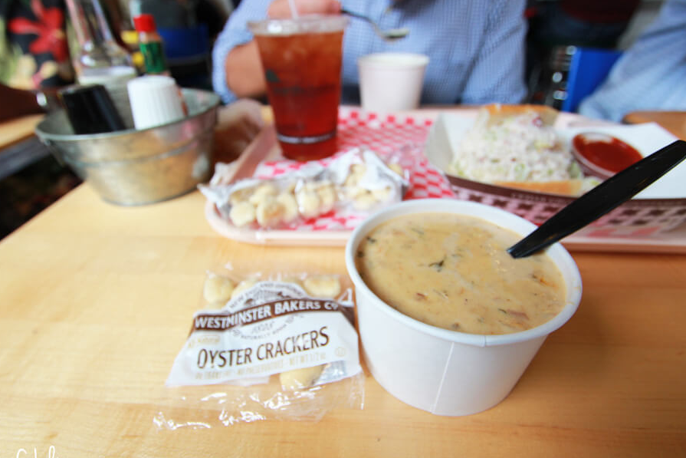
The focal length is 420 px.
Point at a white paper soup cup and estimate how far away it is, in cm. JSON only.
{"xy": [449, 351], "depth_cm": 17.7}
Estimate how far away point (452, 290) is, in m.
0.201
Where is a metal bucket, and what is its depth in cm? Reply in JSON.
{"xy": [139, 153], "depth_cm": 32.5}
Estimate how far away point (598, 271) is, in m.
0.284
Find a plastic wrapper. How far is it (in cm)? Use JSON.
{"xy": [266, 351], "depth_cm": 22.6}
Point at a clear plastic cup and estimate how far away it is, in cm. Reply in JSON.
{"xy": [303, 81], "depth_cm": 36.6}
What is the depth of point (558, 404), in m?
0.209
